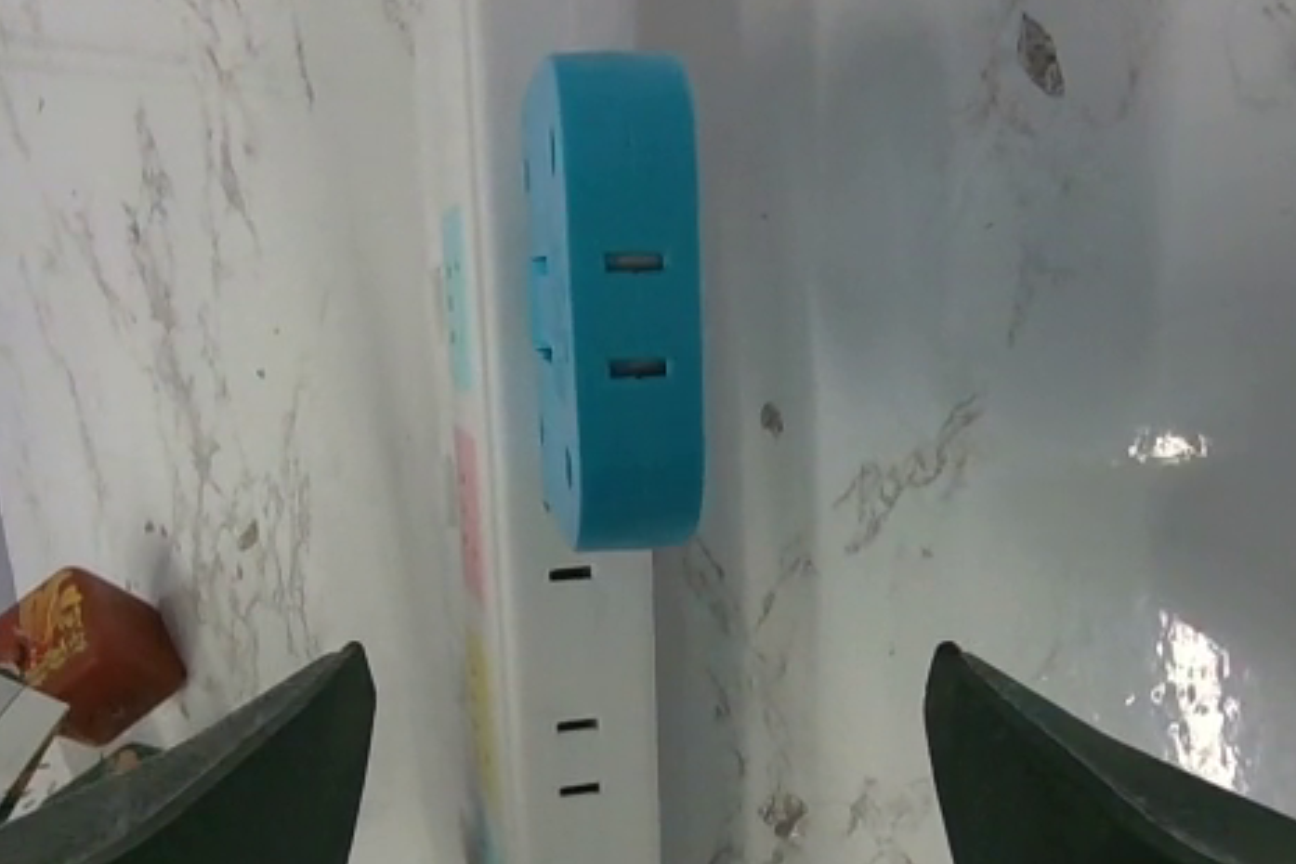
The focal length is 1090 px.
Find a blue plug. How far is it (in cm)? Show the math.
Pixel: (614, 305)
Edges: (607, 55), (623, 548)
Size in the image = √((623 - 607)² + (548 - 55)²) = 493 px
Real size ≈ 6.2 cm
Depth = focal length · real size / size in the image = 1090 · 6.2 / 493 = 13.7 cm
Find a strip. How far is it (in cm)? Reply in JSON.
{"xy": [569, 806], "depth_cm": 20.9}
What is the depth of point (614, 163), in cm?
13.0
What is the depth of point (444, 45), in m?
0.190
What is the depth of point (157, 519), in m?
0.516
